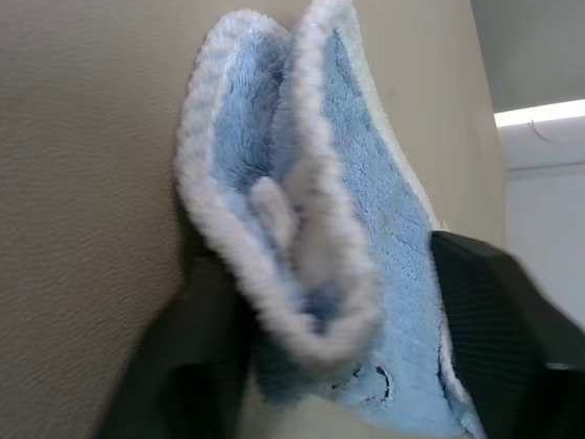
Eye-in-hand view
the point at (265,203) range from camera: 8 centimetres
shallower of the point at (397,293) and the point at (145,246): the point at (145,246)
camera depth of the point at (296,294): 8 centimetres
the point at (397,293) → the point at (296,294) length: 11 centimetres
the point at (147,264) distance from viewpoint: 8 centimetres
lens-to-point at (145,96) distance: 8 centimetres
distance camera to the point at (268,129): 10 centimetres
